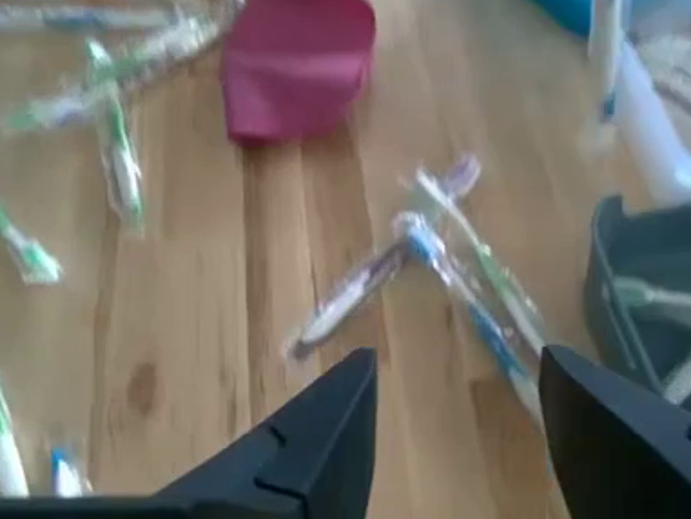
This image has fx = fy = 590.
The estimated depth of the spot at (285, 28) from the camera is 49 cm.
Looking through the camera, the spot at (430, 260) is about 38 cm away.
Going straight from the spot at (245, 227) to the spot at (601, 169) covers 26 cm.
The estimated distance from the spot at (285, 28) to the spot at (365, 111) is 10 cm.
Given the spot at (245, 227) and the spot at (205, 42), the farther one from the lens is the spot at (205, 42).
